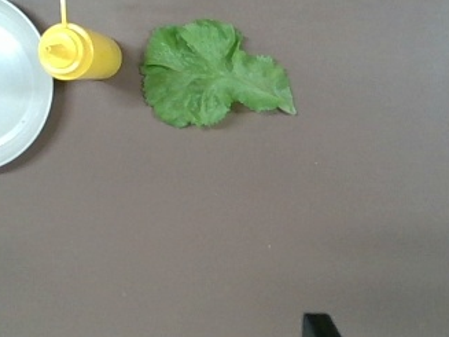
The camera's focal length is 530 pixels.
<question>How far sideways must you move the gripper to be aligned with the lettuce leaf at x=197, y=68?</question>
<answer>right 0.026 m</answer>
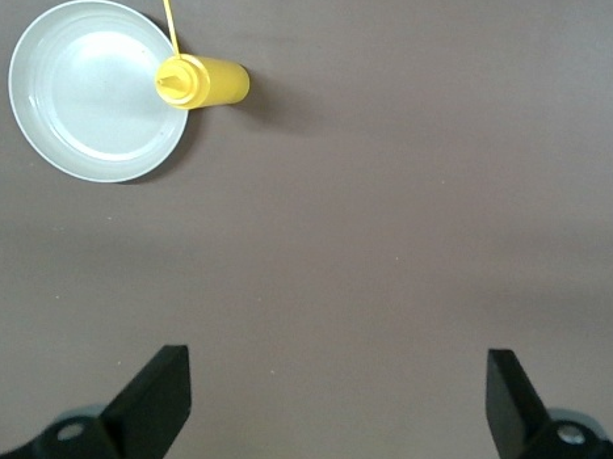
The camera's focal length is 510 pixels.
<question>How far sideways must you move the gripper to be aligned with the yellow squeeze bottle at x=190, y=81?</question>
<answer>left 0.141 m</answer>
